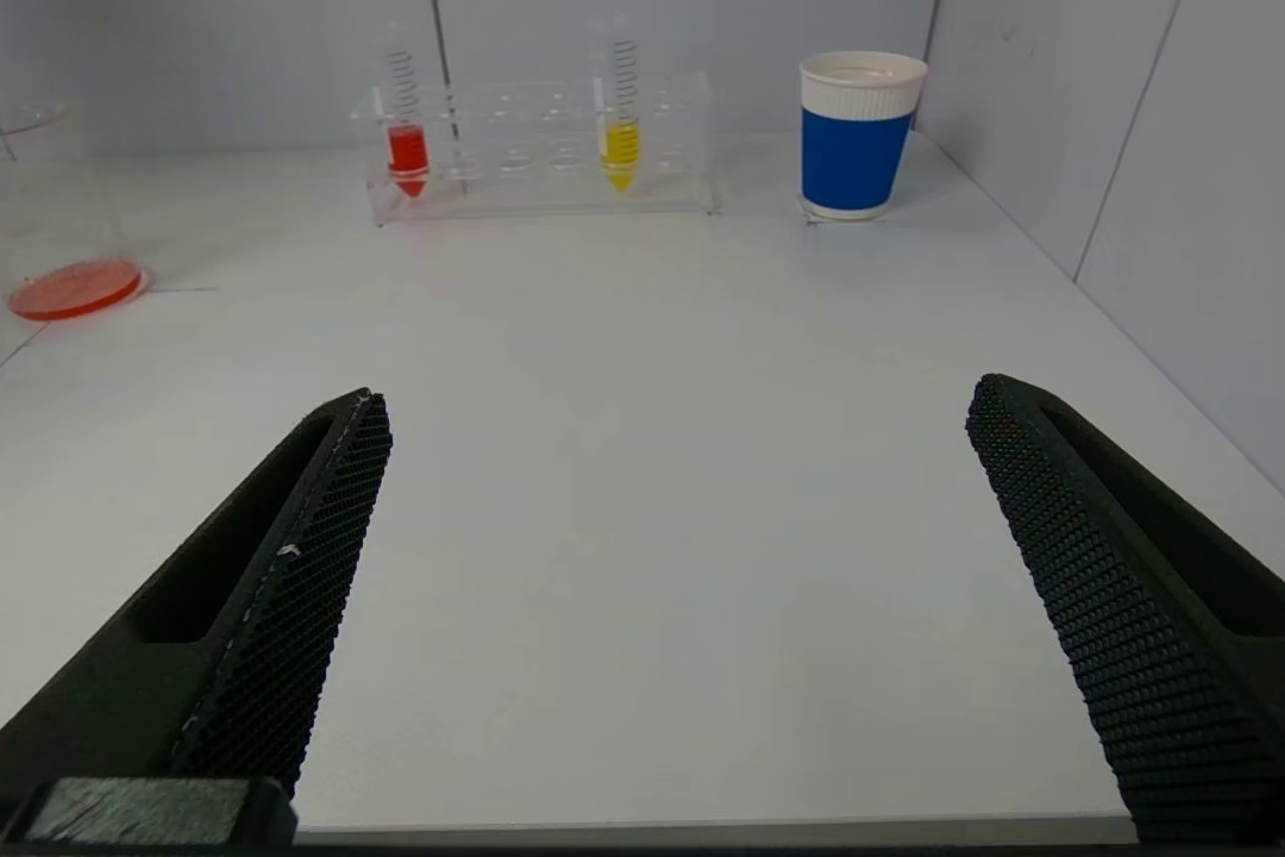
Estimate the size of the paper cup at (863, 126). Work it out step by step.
Physical span: about 10.9 cm
Opposite edges: (863, 51), (863, 218)
Span in pixels = 218 - 51 = 167 px
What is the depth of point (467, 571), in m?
0.284
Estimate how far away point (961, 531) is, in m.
0.292
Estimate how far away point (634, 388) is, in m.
0.374
